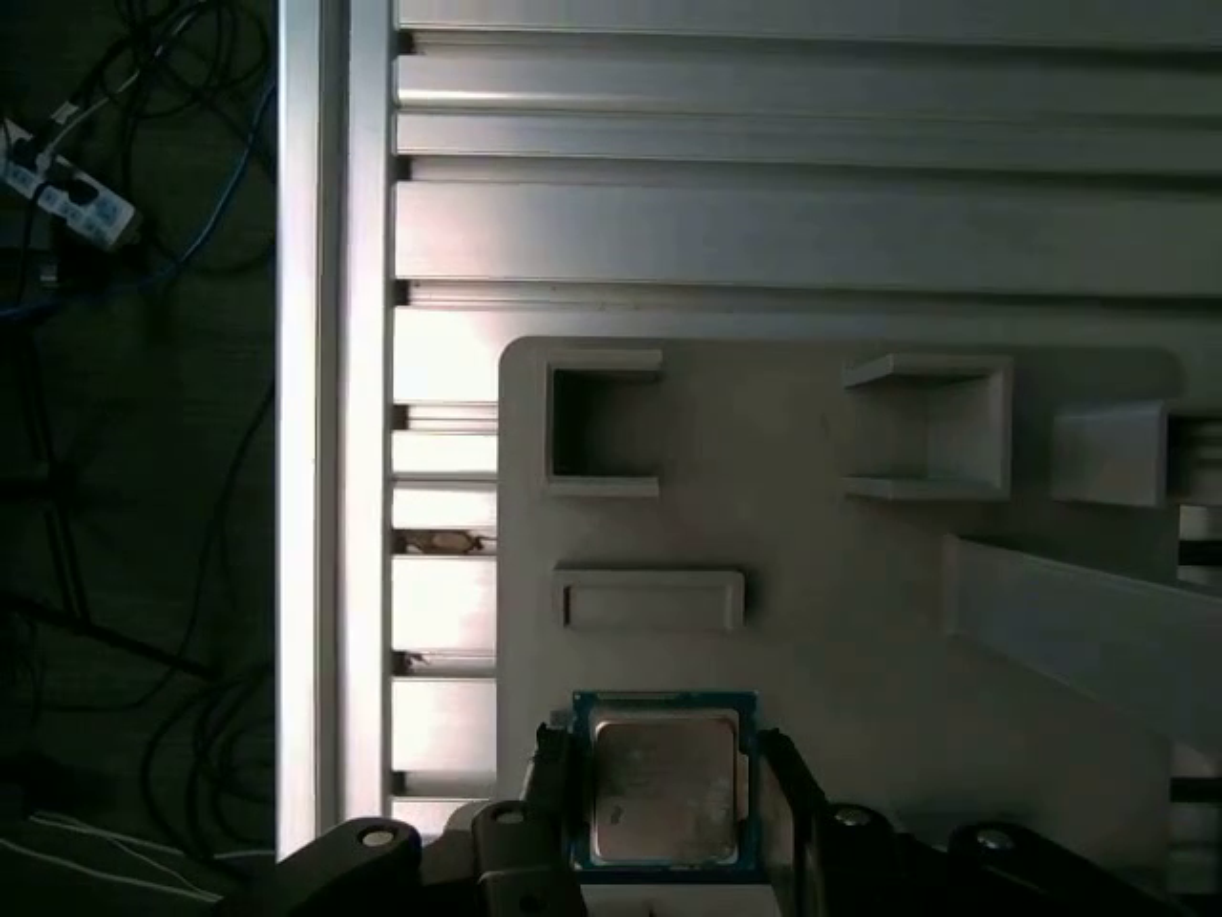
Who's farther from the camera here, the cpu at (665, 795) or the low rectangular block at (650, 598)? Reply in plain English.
The low rectangular block is farther.
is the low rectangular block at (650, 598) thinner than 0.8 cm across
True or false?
false
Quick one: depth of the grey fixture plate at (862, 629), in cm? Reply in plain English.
Depth: 23.8 cm.
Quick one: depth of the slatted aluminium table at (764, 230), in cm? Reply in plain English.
Approximately 24.1 cm.
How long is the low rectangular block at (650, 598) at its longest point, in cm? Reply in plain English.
Roughly 5.6 cm.
